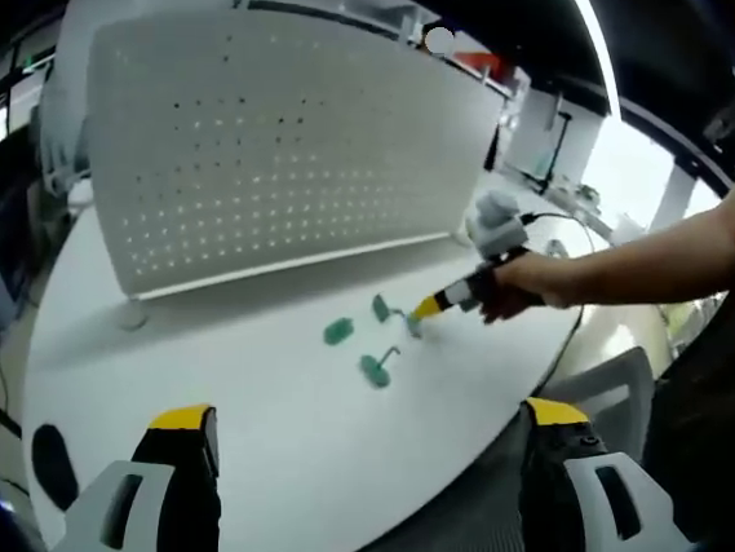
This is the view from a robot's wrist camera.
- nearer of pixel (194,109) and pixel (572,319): Pixel (194,109)
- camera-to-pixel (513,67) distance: 318 cm
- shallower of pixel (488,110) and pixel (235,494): Pixel (235,494)
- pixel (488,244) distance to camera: 30 cm
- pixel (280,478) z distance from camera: 19 cm
